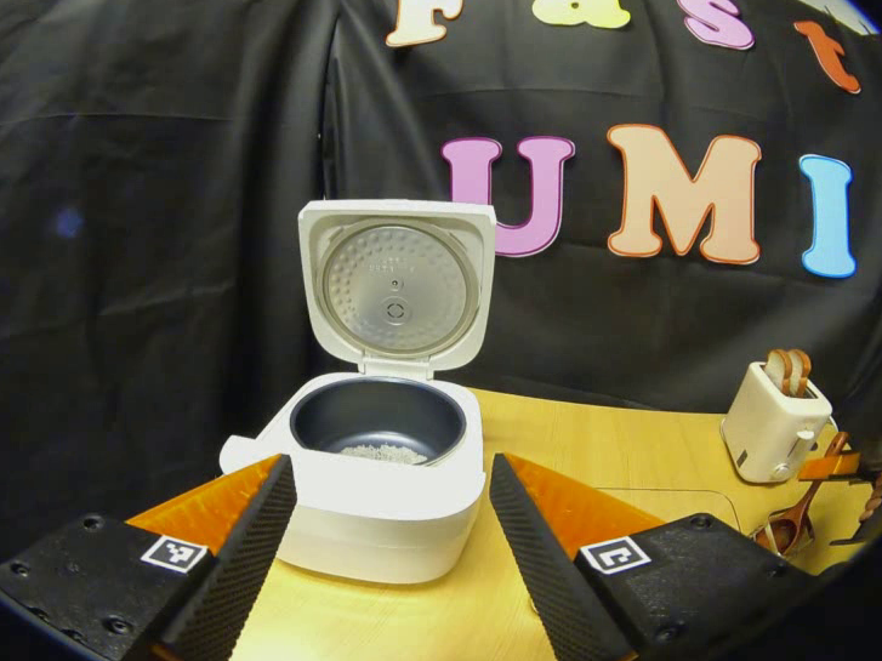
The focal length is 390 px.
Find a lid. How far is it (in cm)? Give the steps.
Pixel: (394, 254)
Opposite edges: (305, 285), (489, 292)
Size in the image = √((489 - 305)² + (292 - 285)²) = 184 px
True size ≈ 22.8 cm
Depth = focal length × true size / size in the image = 390 × 22.8 / 184 = 48.3 cm
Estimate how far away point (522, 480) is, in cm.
11.3
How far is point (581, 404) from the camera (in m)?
0.680
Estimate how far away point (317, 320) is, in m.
0.502
